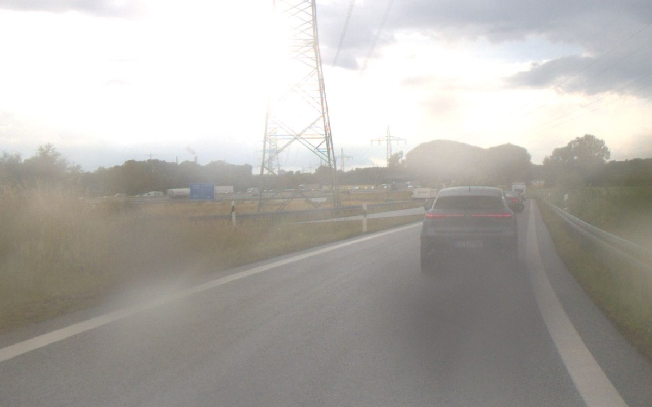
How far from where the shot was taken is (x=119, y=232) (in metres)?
22.0

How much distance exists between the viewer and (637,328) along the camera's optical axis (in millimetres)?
9494

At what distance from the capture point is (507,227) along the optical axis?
14534mm

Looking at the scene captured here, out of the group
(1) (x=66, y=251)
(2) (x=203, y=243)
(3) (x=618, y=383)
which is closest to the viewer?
(3) (x=618, y=383)

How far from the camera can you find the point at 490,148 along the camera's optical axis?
14.6m

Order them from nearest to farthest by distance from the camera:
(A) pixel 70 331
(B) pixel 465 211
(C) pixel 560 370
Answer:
(C) pixel 560 370, (A) pixel 70 331, (B) pixel 465 211

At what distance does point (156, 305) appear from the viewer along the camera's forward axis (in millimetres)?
11296

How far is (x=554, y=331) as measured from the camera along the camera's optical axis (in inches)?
358

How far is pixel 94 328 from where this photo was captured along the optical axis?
9.51 meters

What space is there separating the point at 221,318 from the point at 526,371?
4045mm

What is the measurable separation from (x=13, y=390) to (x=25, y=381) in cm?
34

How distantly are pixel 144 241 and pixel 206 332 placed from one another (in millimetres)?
12779

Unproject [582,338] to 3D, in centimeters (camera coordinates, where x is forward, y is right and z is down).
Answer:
(886, 263, 132)

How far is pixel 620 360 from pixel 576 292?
4.93 metres

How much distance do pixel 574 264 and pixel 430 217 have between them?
396 cm

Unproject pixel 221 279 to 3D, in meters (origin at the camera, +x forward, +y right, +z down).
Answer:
(14.89, -1.74, 1.21)

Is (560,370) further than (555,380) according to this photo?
Yes

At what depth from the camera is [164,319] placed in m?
10.1

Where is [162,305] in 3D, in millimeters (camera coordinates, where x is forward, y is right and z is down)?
(11337, -2047, 1223)

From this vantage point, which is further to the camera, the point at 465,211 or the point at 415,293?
the point at 465,211

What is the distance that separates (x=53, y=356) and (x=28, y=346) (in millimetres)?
807

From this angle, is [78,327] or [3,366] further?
[78,327]

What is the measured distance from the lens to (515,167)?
1449 centimetres
